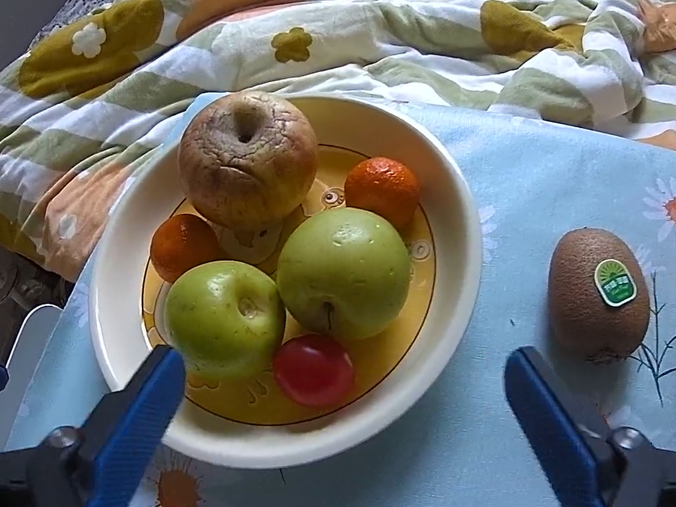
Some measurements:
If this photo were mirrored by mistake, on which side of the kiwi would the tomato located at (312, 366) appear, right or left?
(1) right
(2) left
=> (1)
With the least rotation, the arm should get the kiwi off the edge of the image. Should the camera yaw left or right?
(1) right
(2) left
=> (2)
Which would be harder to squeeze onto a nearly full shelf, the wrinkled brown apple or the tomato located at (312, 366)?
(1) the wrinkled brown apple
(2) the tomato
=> (1)
